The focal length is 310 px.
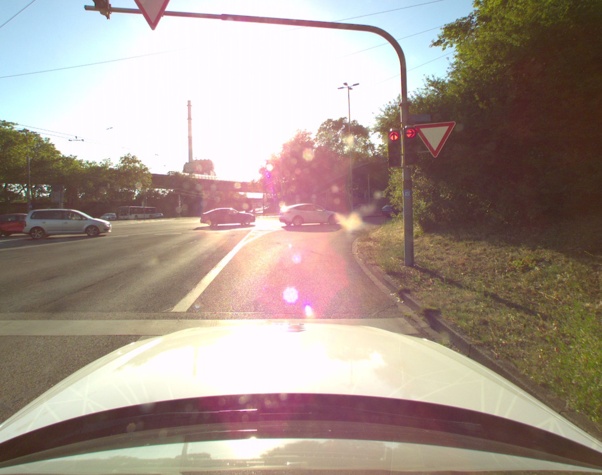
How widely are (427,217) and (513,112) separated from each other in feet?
15.1

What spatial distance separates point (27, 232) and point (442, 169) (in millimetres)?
20323

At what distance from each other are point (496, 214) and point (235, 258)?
6.88 metres

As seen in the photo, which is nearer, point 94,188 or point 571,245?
point 571,245

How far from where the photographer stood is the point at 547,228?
699 cm

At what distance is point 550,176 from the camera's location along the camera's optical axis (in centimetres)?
672

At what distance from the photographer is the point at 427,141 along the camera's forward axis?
22.6 ft

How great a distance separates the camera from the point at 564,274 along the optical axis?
16.8ft

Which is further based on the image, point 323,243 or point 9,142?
point 9,142

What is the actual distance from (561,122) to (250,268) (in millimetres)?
7422

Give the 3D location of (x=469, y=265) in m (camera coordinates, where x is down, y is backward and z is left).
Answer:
(0.53, -6.73, -3.37)

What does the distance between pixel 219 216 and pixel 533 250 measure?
20946 mm

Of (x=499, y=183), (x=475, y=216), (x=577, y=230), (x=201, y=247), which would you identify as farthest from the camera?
(x=201, y=247)

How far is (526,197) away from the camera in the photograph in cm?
706

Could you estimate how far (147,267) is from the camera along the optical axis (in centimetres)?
787

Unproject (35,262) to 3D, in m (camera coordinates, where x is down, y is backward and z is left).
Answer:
(0.75, -8.75, 7.97)

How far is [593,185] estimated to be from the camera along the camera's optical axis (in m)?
6.37

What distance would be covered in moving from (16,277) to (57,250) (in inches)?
211

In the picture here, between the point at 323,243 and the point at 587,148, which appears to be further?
the point at 323,243

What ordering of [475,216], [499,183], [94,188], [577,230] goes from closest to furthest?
[577,230]
[499,183]
[475,216]
[94,188]

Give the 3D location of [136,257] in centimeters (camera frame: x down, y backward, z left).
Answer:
(63, -957, 529)

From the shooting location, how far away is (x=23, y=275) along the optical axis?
6.94m

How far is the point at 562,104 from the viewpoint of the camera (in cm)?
657
